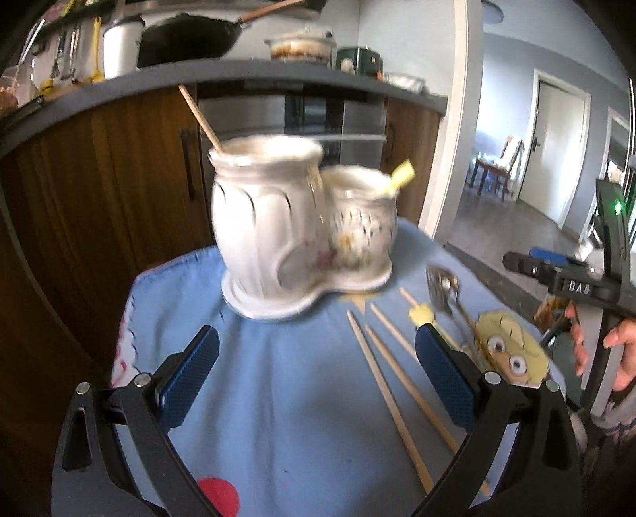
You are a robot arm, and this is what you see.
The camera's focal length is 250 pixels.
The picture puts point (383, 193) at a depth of 19.4 centimeters.
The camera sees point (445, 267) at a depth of 30.7 centimeters.
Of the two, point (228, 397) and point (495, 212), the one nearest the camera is point (228, 397).
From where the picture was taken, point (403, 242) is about 34.9 centimeters away.
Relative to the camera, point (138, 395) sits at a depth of 5.3 centimeters.
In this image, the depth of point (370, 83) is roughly 55.1 centimeters.
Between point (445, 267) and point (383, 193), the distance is 18.0 centimeters.
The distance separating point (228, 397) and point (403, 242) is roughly 30.5 centimeters.
